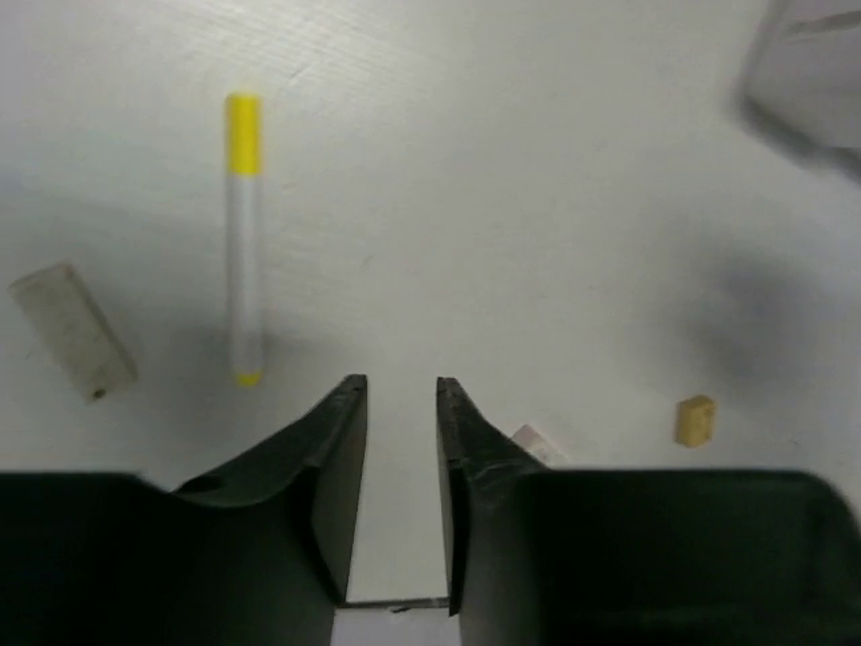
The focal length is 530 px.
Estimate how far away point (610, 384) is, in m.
0.336
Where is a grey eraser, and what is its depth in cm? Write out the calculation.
Position in the image: (74, 330)
Edges: (36, 272), (113, 390)
Span in the image = sqrt((113 - 36)**2 + (390 - 272)**2) = 141 px
Real span ~ 5.4 cm
Depth = focal length * real span / span in the image = 530 * 5.4 / 141 = 20.3 cm
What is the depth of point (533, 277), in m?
0.287
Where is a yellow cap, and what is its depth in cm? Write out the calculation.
Position in the image: (244, 135)
Edges: (243, 93), (244, 172)
Span in the image = sqrt((244 - 243)**2 + (172 - 93)**2) = 79 px
Real span ~ 3.0 cm
Depth = focal length * real span / span in the image = 530 * 3.0 / 79 = 20.1 cm
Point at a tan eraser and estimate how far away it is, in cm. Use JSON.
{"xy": [694, 420], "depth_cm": 36.5}
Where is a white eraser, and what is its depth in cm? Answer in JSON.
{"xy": [538, 442], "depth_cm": 32.6}
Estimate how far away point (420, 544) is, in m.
0.322
